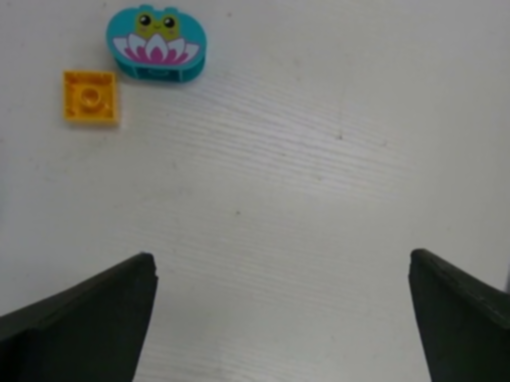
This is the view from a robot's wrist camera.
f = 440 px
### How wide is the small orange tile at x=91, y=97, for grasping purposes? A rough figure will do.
4 centimeters

